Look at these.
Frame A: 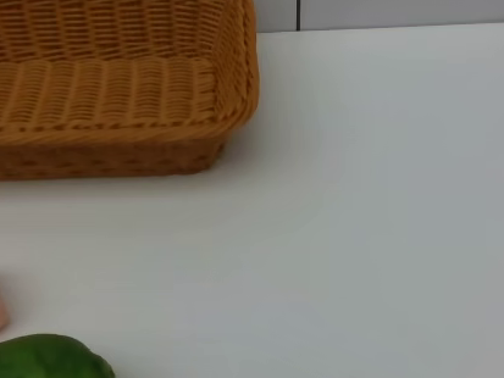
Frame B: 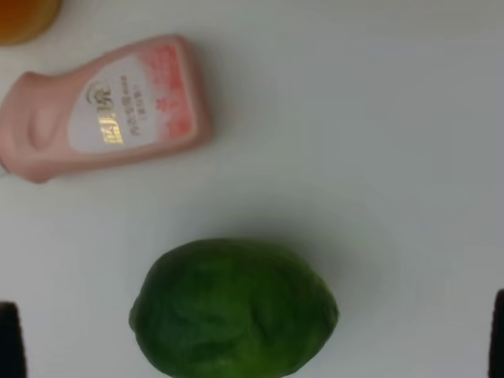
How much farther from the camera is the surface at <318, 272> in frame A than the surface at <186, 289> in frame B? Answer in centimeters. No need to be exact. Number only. 24
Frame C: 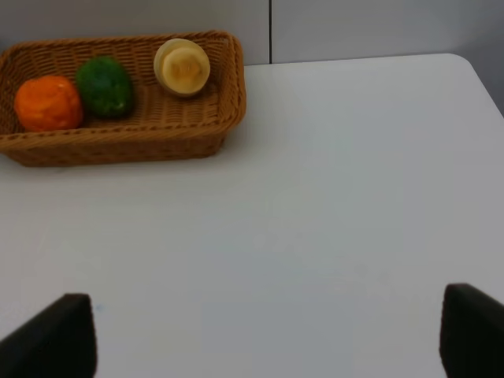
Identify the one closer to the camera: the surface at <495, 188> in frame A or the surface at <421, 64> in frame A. surface at <495, 188> in frame A
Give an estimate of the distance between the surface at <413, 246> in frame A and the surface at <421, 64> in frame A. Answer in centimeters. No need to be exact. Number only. 21
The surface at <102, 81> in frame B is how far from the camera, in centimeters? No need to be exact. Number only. 28
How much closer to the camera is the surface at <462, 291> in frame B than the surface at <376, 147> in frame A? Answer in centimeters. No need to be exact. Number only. 28
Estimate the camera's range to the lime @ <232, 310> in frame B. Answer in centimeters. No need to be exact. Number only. 24
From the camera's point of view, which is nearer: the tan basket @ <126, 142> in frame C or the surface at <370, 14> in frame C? tan basket @ <126, 142> in frame C
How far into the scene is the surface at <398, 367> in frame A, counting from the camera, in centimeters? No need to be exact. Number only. 43
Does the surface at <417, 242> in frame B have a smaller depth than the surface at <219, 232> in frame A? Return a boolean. True
